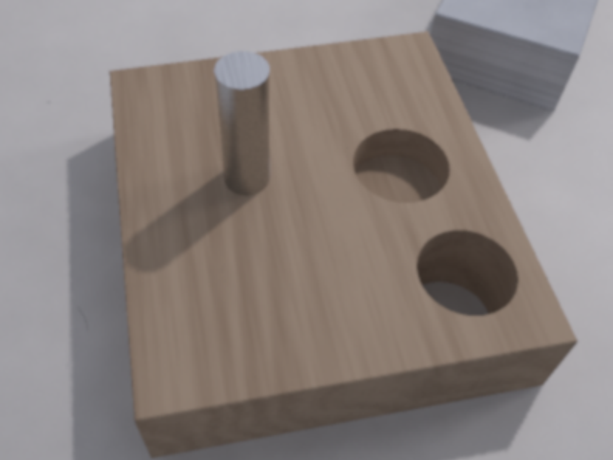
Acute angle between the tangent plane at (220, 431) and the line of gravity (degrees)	0 degrees
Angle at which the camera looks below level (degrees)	55 degrees
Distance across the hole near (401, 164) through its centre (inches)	1.5 inches
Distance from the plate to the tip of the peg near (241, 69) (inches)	2.2 inches
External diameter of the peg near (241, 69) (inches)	0.7 inches
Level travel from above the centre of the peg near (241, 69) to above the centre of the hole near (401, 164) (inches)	2.4 inches
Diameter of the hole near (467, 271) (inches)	1.4 inches
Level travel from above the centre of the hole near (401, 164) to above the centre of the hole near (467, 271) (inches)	2.1 inches
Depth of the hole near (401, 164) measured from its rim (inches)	0.6 inches
